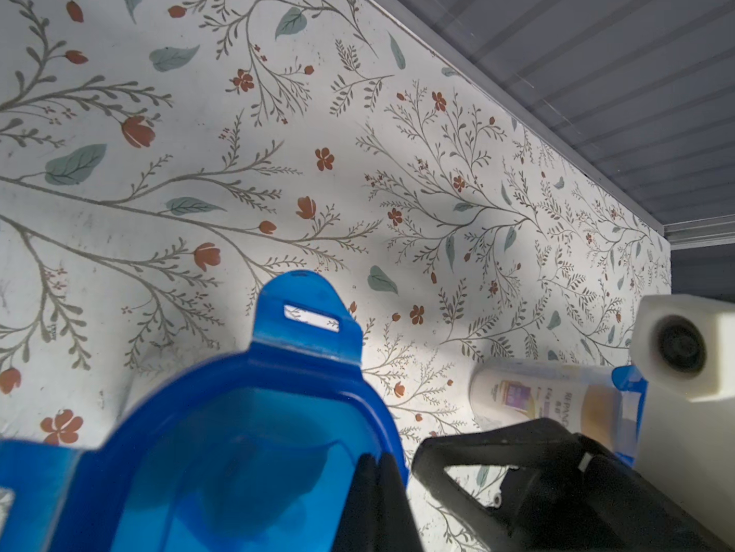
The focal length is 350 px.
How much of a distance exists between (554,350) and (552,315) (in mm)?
38

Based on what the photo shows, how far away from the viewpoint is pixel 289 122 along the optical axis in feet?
0.817

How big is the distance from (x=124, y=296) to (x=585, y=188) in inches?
21.20

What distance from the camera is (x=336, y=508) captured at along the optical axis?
9.0 centimetres

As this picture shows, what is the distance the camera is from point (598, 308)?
18.87 inches

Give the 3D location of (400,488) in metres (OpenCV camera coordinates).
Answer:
(0.008, 0.045, 0.080)

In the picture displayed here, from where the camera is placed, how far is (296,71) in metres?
0.254

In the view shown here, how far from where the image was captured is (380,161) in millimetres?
291

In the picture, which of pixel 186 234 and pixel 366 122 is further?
pixel 366 122

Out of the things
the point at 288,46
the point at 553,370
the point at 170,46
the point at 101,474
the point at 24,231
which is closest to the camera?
the point at 101,474

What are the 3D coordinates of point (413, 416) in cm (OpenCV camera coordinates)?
(3.8, 10.9, 29.1)

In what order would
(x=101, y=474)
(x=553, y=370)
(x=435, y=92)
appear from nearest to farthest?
(x=101, y=474)
(x=553, y=370)
(x=435, y=92)

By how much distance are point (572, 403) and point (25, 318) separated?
332mm

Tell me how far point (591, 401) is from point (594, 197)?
1.163 ft

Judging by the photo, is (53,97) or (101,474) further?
(53,97)

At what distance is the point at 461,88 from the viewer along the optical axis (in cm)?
35.4

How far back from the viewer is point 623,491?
0.132 m

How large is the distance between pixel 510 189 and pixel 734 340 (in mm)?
309

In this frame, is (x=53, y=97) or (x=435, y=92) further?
(x=435, y=92)

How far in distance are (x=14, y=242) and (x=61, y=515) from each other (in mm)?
159

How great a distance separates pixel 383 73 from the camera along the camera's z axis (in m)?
0.298

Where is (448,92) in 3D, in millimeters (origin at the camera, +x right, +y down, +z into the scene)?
(80, -169, 342)

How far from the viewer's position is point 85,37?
18.8 cm
